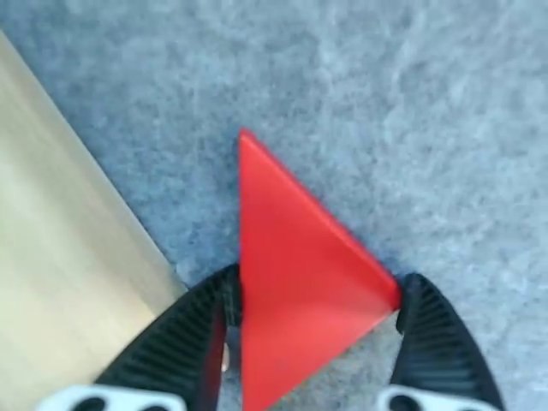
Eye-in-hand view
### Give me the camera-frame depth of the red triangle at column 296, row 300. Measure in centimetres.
From the lens, the red triangle at column 296, row 300 is about 11.2 centimetres away.

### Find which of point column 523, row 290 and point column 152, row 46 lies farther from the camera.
Out of point column 523, row 290 and point column 152, row 46, the one further from the camera is point column 523, row 290.

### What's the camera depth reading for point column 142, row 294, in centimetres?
The range from the camera to point column 142, row 294 is 11.5 centimetres.

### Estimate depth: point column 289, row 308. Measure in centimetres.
The distance between the camera and point column 289, row 308 comes out to 11.3 centimetres.

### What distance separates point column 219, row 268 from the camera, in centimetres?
Measured from the camera, point column 219, row 268 is 11.9 centimetres away.

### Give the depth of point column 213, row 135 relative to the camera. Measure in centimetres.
The distance between the camera and point column 213, row 135 comes out to 10.4 centimetres.

